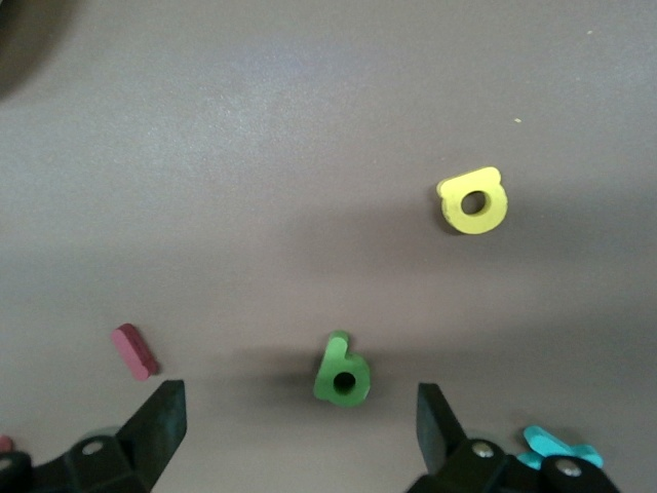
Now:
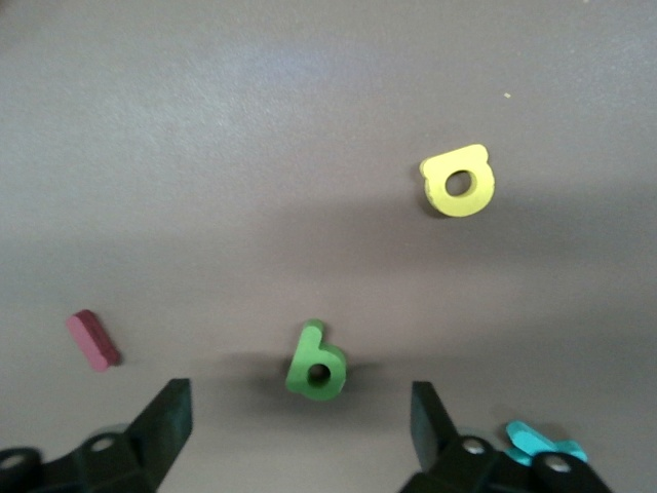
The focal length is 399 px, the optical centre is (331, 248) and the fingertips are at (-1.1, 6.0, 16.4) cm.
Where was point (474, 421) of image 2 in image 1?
[492, 426]
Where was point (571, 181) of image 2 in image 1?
[580, 198]
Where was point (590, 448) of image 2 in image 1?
[606, 452]
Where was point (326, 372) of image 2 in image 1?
[351, 379]
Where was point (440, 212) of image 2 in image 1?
[457, 229]
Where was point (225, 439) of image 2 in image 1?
[255, 442]
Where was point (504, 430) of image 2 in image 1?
[521, 435]
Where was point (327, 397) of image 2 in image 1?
[353, 404]
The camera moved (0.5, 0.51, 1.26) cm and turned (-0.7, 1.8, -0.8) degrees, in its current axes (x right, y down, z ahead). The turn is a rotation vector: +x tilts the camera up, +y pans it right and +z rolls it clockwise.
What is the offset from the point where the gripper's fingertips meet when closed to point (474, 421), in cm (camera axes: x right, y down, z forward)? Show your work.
Same point in image 1: (492, 426)
Lens distortion: small
With the camera's turn undone = (492, 426) rotated by (0.7, -1.8, 0.8) degrees = (474, 420)
Shift in y = 420 - 421 = -1 px, too small to triangulate
Estimated depth ≈ 17.6 cm
Right of the camera = (x - centre x) · depth / focal length = (474 - 331) · 17.6 / 399 = 6.3 cm
Down from the camera = (y - centre y) · depth / focal length = (421 - 248) · 17.6 / 399 = 7.6 cm
From the fingertips = (right, down, depth) - fingertips = (6.3, 7.6, 17.6) - (-1.1, 6.0, 16.4) = (7.4, 1.6, 1.2) cm
Between the fingers? no
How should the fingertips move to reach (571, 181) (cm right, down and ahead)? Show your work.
Same point in image 1: (580, 198)
Lens distortion: small, but the point shifts too little to triangulate reliably
Estimated depth ≈ 15.4 cm
Right of the camera = (x - centre x) · depth / focal length = (571 - 331) · 15.4 / 399 = 9.3 cm
Down from the camera = (y - centre y) · depth / focal length = (181 - 248) · 15.4 / 399 = -2.6 cm
From the fingertips = (right, down, depth) - fingertips = (9.3, -2.6, 15.4) - (-1.1, 6.0, 16.4) = (10.4, -8.6, -1.0) cm
Between the fingers? no
